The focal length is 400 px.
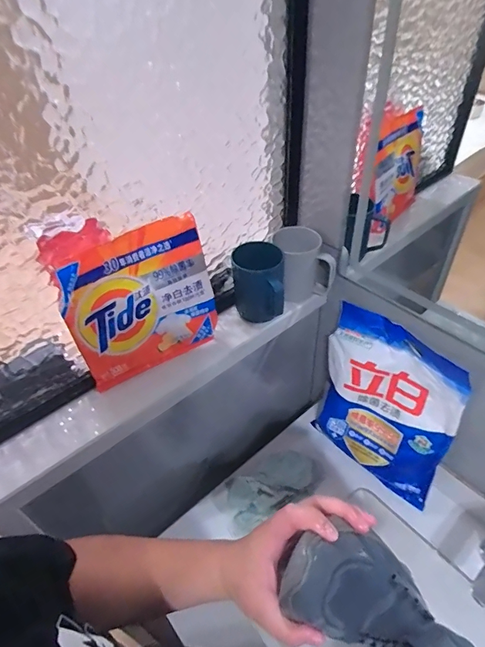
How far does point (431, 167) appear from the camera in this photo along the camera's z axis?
0.92 metres

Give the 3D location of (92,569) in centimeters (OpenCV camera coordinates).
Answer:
(-14.8, 24.3, 39.5)

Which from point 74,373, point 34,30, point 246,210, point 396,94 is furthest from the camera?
point 396,94

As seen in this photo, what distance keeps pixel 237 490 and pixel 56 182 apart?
1.903 ft

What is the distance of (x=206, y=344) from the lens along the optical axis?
62.2 cm

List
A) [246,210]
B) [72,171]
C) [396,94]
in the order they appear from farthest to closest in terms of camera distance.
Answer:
[396,94] > [246,210] > [72,171]

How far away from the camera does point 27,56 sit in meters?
0.34

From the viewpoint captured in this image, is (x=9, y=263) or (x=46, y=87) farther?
(x=9, y=263)

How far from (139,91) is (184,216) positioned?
152mm

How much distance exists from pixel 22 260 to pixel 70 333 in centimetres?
11.6

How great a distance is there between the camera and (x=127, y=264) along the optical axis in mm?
509

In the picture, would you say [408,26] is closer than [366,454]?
Yes

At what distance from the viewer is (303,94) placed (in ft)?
1.80

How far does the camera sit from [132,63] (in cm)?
39.5

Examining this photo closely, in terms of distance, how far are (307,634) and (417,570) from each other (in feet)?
1.59

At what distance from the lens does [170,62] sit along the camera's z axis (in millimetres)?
423

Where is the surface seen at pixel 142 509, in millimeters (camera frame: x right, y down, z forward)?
(-189, 352, 757)

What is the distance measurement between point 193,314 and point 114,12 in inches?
14.02

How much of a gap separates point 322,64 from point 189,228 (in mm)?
278

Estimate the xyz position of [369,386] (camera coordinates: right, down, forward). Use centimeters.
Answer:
(22.4, 11.2, 70.7)

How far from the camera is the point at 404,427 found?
683mm

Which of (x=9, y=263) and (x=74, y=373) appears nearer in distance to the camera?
(x=9, y=263)

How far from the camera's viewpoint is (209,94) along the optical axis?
1.575 ft
